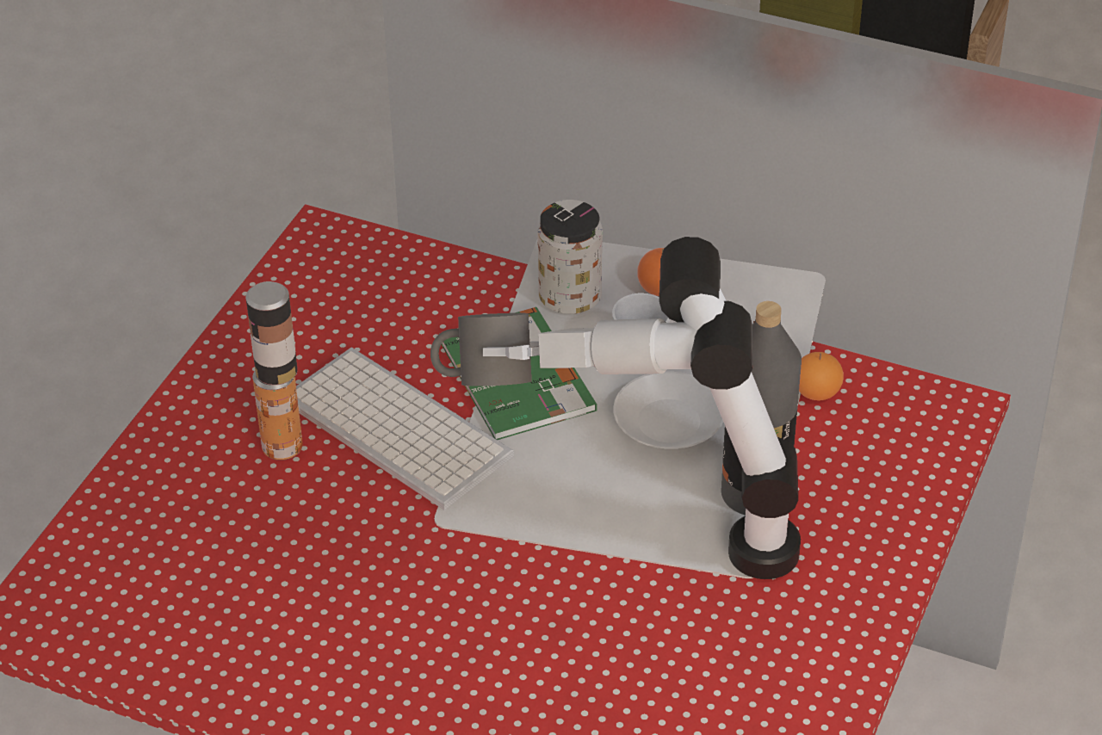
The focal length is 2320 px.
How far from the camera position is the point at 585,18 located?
336.8cm

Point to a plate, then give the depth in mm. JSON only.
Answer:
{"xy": [667, 410], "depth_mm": 3068}

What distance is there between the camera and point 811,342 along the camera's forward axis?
3170mm

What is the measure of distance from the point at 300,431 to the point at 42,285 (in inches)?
71.16

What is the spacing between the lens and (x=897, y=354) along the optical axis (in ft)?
11.619

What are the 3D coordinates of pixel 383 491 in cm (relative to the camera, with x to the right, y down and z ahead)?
(-21.5, 16.0, 297.3)

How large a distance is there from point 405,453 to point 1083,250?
2163 mm

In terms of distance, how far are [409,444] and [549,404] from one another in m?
0.197

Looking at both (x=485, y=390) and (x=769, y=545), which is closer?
(x=769, y=545)

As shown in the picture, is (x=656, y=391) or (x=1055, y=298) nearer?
(x=656, y=391)

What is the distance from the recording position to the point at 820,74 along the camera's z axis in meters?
3.264

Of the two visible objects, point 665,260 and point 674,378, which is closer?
point 665,260

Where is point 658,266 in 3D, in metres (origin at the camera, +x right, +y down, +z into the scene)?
(0.148, -0.140, 3.201)

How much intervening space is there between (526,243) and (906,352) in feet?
2.075

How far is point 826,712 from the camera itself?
270.4cm

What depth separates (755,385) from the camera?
2.688 m

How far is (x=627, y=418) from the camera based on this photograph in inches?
119.91

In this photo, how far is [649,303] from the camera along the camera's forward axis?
3123 millimetres
